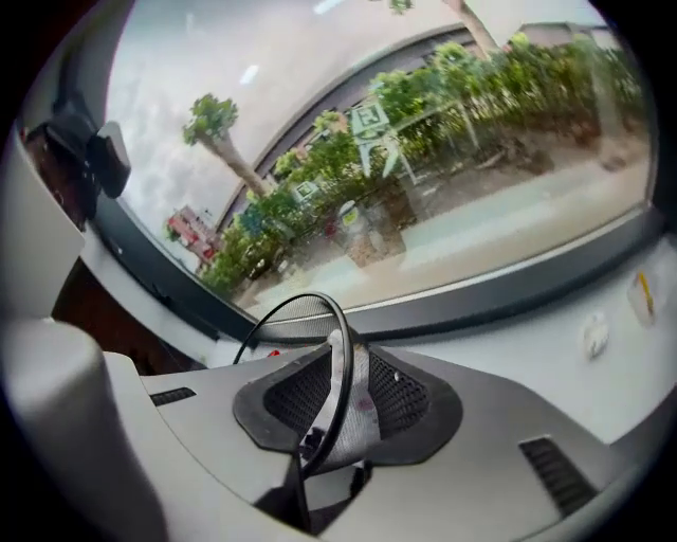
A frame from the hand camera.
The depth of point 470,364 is 0.244 m.
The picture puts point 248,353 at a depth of 0.697 m.
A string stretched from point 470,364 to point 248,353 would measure 0.898 m.
